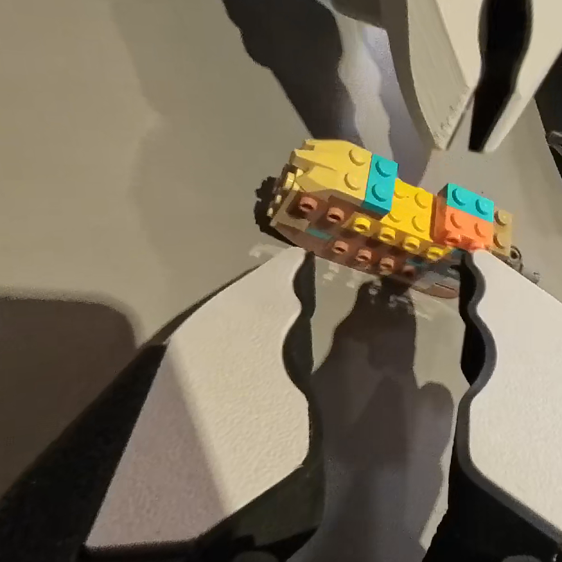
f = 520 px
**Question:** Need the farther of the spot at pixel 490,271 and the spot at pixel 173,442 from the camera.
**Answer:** the spot at pixel 490,271

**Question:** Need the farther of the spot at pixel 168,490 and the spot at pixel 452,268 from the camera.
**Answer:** the spot at pixel 452,268

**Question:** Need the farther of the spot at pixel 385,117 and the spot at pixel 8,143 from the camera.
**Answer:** the spot at pixel 385,117

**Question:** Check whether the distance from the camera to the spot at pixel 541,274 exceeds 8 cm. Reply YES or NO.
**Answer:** YES

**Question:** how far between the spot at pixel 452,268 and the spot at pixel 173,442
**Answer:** approx. 10.5 cm

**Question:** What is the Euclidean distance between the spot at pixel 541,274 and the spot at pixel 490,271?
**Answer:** approx. 10.4 cm

